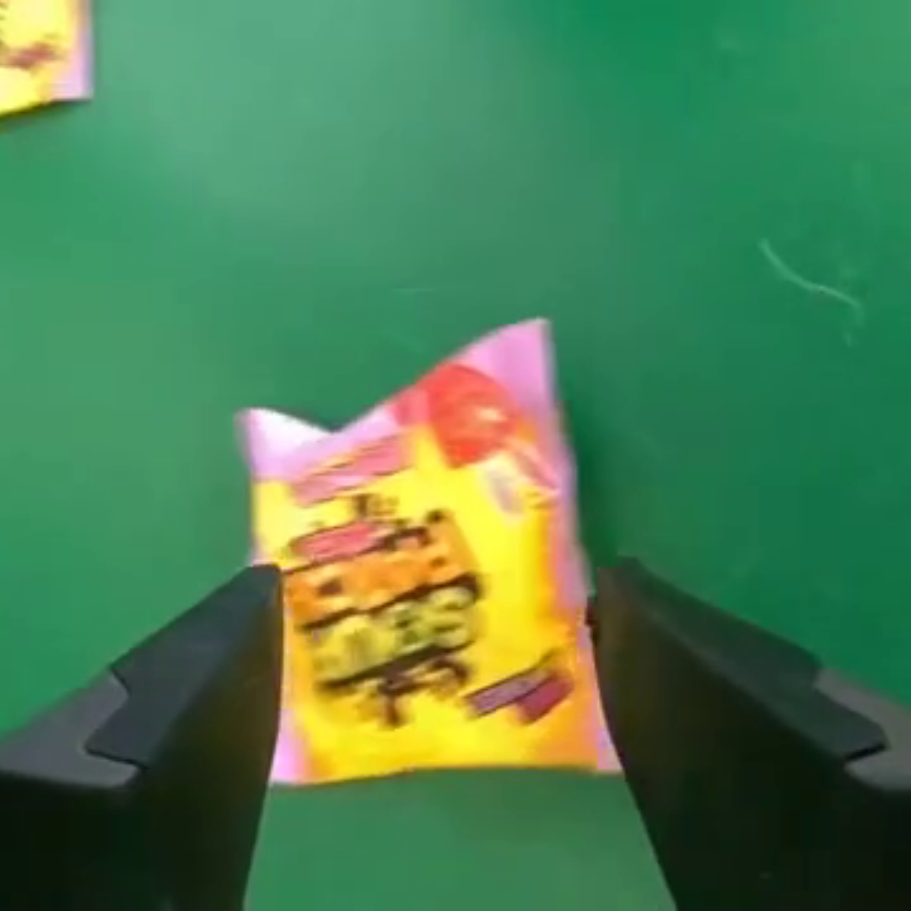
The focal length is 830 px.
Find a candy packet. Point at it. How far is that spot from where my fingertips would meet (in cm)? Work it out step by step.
Where the fingertips would meet: pixel (448, 597), depth ≈ 10.9 cm
Candy packet: pixel (413, 504), depth ≈ 14.3 cm
Ahead = object depth - fingertip depth = 14.3 - 10.9 = 3.4 cm
Right of the fingertips ≈ -0.3 cm
Down from the fingertips ≈ -1.0 cm
Distance = sqrt(ahead^2 + right^2 + down^2) = sqrt(3.4^2 + (-0.3)^2 + (-1.0)^2) = 3.6 cm
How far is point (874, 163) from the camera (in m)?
0.15
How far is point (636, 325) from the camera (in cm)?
16.0
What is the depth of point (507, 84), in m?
0.18
